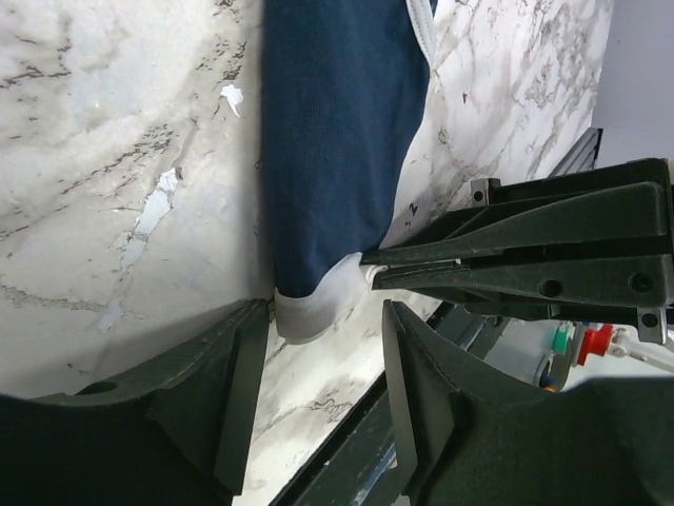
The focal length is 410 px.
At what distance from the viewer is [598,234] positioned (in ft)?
0.55

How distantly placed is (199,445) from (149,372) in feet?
0.06

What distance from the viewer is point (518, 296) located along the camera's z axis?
210 millimetres

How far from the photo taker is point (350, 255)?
0.560 feet

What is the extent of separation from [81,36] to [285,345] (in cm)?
12.4

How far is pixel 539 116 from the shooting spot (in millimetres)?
385

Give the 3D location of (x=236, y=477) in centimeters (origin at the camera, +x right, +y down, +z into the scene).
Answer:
(-2.7, 5.7, 10.7)

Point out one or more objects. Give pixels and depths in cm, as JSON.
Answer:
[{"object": "waistband", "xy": [314, 313], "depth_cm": 15.8}]

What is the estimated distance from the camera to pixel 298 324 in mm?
157

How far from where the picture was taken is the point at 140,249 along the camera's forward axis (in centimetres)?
11.2

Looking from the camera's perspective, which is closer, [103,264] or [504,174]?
[103,264]

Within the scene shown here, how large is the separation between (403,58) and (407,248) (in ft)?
0.25

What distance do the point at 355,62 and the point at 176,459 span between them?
0.12m

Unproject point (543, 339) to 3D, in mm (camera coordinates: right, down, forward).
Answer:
(374, 150, 755)

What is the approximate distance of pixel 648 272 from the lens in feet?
0.53

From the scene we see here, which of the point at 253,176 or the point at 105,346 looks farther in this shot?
the point at 253,176

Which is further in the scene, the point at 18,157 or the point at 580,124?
the point at 580,124

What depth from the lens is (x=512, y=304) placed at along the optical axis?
218 mm
